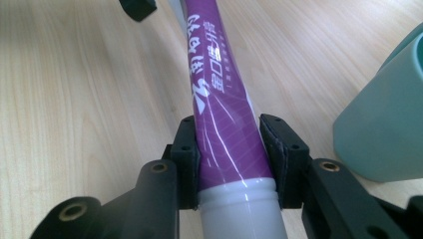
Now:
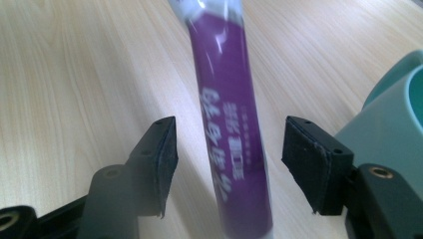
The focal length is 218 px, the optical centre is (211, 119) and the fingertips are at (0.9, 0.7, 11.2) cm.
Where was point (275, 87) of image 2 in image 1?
[282, 67]
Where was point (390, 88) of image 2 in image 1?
[397, 55]
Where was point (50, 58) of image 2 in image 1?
[63, 35]
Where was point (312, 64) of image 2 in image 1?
[320, 46]
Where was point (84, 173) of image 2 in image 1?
[91, 141]
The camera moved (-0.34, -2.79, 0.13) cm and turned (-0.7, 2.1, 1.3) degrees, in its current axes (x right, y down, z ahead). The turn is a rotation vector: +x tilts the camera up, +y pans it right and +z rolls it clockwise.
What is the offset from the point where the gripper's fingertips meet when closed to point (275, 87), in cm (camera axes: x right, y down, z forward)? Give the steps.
Match in image 1: (282, 67)
Lens distortion: small
With the camera's turn undone = (282, 67) rotated by (0.7, -2.1, -1.3) degrees = (272, 63)
Parallax in y = 63 - 87 = -24 px
Pixels from centre = 63 - 119 = -56 px
Depth = (focal length · move down - pixels from centre · move ahead) / parallax = (218 · (-2.79) - (-56) · 0.13) / (-24) = (-608.22 - (-7.28)) / (-24) = -600.94 / (-24) = 25.0 cm
Right of the camera ≈ 7.5 cm
Down from the camera ≈ -3.7 cm
Offset = (right, down, depth) - fingertips = (7.5, -3.7, 25.0) - (0.9, 0.7, 11.2) = (6.6, -4.4, 13.8) cm
Would closing now pinch that exact spot? no
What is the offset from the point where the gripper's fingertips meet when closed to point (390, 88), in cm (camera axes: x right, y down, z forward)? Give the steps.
Match in image 1: (397, 55)
Lens distortion: small
With the camera's turn undone = (397, 55) rotated by (0.7, -2.1, -1.3) degrees = (383, 50)
Parallax in y = 50 - 88 = -38 px
Pixels from centre = 50 - 119 = -69 px
Depth = (focal length · move down - pixels from centre · move ahead) / parallax = (218 · (-2.79) - (-69) · 0.13) / (-38) = (-608.22 - (-8.97)) / (-38) = -599.25 / (-38) = 15.8 cm
Right of the camera ≈ 13.2 cm
Down from the camera ≈ -2.3 cm
Offset = (right, down, depth) - fingertips = (13.2, -2.3, 15.8) - (0.9, 0.7, 11.2) = (12.3, -3.0, 4.6) cm
Would closing now pinch that exact spot? no
